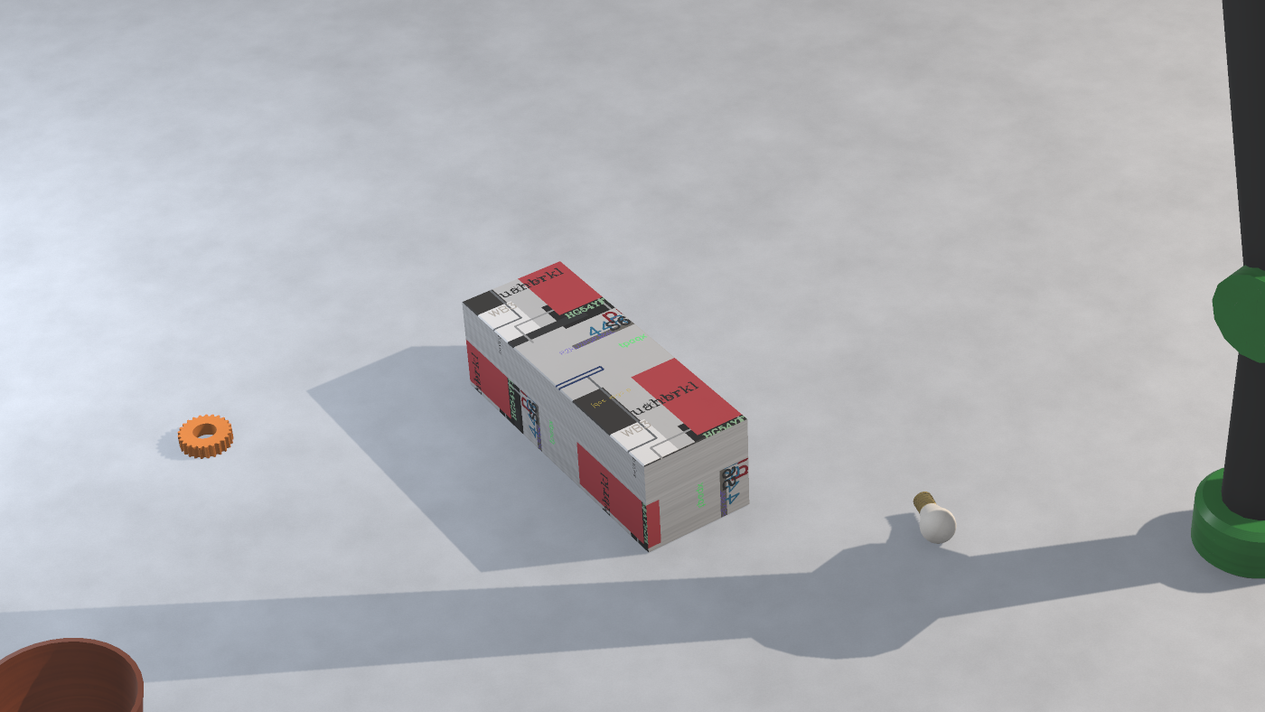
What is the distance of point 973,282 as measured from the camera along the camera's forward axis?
1.705 meters

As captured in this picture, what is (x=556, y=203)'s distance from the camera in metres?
1.803

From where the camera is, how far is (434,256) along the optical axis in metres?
1.758

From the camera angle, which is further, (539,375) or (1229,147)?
(1229,147)

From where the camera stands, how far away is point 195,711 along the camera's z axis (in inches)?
55.62

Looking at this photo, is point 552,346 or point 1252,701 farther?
point 552,346

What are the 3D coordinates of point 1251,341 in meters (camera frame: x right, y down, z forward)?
(0.333, -0.008, 1.372)

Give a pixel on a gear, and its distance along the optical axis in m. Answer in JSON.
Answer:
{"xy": [208, 444], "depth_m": 1.588}

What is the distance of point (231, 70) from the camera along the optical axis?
6.466ft

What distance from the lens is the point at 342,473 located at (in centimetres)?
157.4

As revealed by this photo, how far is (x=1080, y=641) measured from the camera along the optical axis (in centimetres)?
142.6

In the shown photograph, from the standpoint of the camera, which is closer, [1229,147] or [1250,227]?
[1250,227]

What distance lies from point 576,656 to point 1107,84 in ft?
2.322

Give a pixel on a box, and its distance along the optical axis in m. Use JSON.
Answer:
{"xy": [607, 405], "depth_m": 1.508}

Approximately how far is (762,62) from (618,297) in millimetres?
319

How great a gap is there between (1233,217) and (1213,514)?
36.1 centimetres

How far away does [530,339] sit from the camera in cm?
156.3

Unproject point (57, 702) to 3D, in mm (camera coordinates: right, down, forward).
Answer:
(-306, 185, 1359)

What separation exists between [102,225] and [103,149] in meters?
0.102
